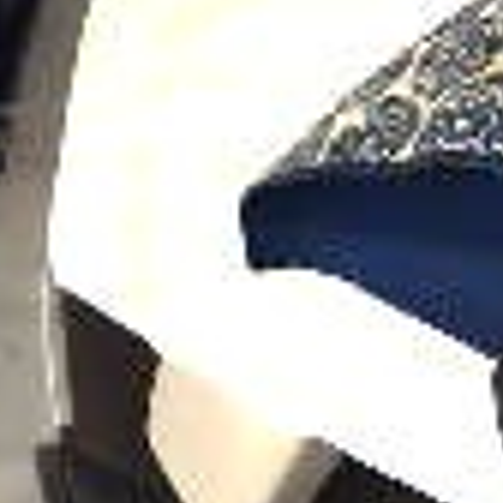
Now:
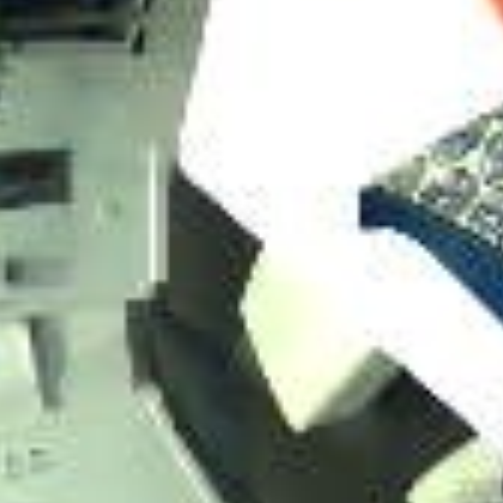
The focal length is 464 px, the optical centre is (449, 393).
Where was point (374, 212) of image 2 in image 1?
[266, 241]
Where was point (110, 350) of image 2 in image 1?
out of view
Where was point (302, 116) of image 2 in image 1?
[170, 167]
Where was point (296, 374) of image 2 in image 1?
[220, 497]
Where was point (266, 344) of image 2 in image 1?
[181, 471]
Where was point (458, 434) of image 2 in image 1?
out of view
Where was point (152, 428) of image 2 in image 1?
out of view
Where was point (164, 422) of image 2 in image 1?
out of view
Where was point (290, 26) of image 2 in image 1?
[151, 73]
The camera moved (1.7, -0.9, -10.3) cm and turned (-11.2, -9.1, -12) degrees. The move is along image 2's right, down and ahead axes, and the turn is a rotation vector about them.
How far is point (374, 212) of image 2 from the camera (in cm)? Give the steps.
Match in image 1: (266, 241)
Lens distortion: too large to triangulate
Estimated depth ≈ 32.8 cm
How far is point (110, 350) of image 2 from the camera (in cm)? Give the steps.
Match in image 1: out of view, so can't triangulate
Estimated depth ≈ 307.7 cm
